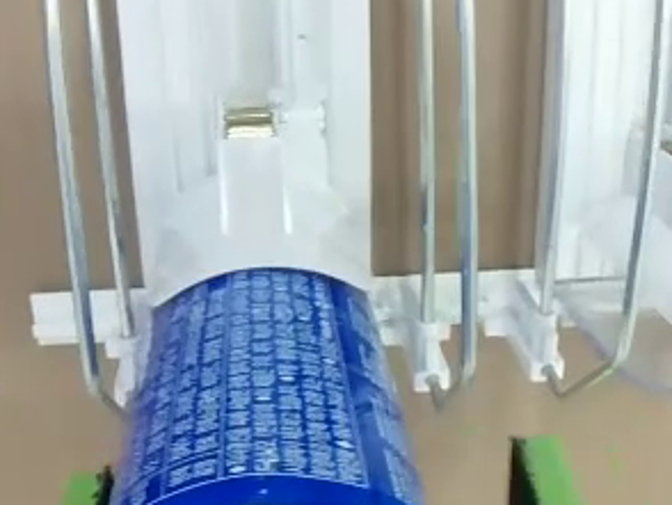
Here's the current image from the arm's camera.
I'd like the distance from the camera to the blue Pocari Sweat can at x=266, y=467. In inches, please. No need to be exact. 4in.
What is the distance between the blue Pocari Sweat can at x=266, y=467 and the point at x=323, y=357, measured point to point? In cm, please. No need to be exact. 3cm.
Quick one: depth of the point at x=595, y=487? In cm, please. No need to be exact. 29cm.
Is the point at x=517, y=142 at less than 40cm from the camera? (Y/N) Y.
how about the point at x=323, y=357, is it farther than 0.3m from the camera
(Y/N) N.
